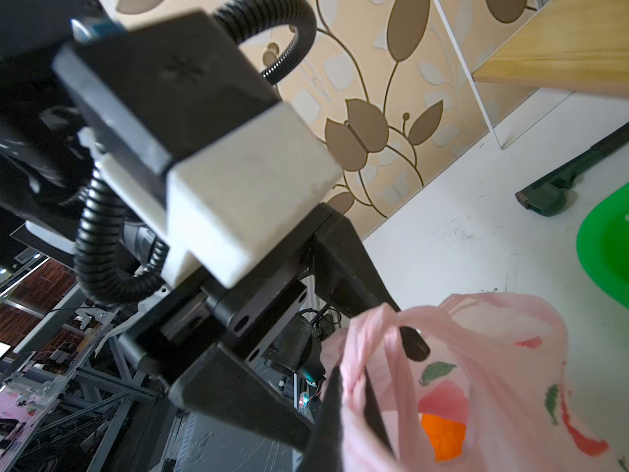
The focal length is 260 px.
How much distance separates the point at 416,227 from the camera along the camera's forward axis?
0.54 m

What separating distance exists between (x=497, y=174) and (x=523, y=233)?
15.2 centimetres

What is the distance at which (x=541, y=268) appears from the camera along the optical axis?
0.32m

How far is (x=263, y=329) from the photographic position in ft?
0.49

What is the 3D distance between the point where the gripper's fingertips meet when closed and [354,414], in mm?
26

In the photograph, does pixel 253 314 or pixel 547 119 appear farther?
pixel 547 119

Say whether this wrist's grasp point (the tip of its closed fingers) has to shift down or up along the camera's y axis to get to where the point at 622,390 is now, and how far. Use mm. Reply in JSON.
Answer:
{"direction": "down", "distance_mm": 86}

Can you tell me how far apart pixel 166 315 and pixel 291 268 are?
0.05 m

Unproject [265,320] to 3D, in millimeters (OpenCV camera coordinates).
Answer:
(-26, 44, 152)

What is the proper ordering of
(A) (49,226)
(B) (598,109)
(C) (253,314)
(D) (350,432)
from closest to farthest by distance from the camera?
(D) (350,432), (C) (253,314), (A) (49,226), (B) (598,109)

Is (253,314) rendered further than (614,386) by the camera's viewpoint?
No

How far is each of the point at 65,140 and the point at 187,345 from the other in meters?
0.09

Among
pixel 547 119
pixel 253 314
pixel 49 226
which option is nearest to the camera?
pixel 253 314

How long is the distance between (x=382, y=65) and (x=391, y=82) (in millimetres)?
38

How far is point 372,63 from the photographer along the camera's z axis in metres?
0.54

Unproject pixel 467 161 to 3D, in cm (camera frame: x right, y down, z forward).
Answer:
(34.1, -15.6, 54.4)

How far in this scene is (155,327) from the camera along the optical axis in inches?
4.29

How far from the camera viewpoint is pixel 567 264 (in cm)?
29.6

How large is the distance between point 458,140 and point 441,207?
22.4cm

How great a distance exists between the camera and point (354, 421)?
0.220 ft

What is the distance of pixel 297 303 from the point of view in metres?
0.17

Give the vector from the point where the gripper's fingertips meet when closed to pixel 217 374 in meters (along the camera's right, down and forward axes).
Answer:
(-0.045, -0.002, 0.006)

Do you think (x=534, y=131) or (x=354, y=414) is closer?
(x=354, y=414)

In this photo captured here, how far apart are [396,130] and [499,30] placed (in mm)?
290

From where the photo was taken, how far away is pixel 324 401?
2.95 inches

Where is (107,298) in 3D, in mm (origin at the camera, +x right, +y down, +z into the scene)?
(-73, 21, 106)

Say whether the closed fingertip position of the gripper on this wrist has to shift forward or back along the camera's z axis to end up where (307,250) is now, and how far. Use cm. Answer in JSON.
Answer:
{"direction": "forward", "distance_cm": 3.9}
